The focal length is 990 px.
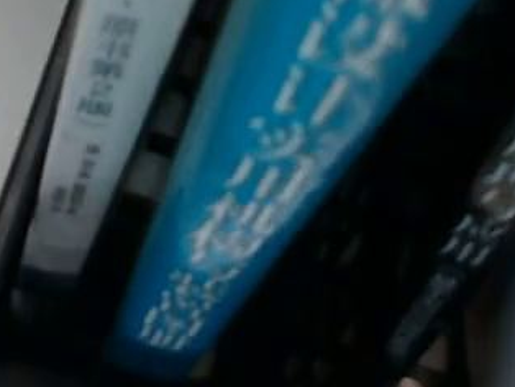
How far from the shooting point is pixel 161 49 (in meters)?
0.142

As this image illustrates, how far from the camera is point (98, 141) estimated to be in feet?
0.558

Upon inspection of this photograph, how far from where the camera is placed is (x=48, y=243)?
0.208 m

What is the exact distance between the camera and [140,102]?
6.17 inches

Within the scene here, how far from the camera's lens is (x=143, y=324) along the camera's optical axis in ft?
0.616

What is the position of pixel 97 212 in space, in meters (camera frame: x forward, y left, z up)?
(0.193, 0.030, -0.004)

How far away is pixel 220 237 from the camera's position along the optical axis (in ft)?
0.478

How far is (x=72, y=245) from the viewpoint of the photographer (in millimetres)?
205

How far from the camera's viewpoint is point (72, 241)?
8.06 inches

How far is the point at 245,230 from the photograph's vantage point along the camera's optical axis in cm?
14.3
